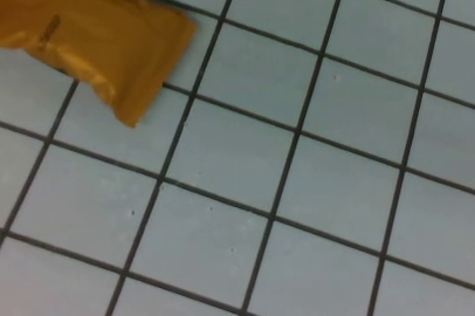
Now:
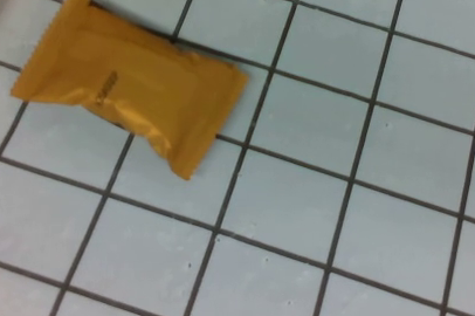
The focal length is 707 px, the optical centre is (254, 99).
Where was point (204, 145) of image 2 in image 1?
[150, 93]
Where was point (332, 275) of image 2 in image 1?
[276, 224]
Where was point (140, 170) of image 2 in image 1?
[84, 117]
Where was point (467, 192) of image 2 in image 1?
[410, 145]
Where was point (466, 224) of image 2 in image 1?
[408, 175]
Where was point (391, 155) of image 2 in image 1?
[338, 107]
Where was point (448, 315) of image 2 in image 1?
[387, 262]
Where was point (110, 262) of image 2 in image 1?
[52, 209]
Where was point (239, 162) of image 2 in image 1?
[186, 111]
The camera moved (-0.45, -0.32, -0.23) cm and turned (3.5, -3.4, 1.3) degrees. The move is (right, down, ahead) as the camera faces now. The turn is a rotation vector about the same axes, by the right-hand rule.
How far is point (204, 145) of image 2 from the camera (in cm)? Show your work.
Same point in image 1: (150, 93)
Lens distortion: small
With the camera's turn undone = (150, 93) rotated by (-3.5, 3.4, -1.3) degrees = (193, 138)
Shift in x = 193 − 204 = -11 px
Pixels from centre = 193 − 254 = -61 px
Depth = (focal length × move right − pixels from centre × move ahead) ÷ shift = (707 × (-0.45) − (-61) × (-0.23)) ÷ (-11) = (-318.15 − 14.03) ÷ (-11) = -332.18 ÷ (-11) = 30.2 cm
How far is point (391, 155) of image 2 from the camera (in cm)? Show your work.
Same point in image 1: (338, 107)
Lens distortion: small
With the camera's turn undone = (338, 107) rotated by (-3.5, 3.4, -1.3) degrees = (382, 148)
Shift in x = 382 − 391 = -9 px, too small to triangulate
Depth ≈ 31.5 cm
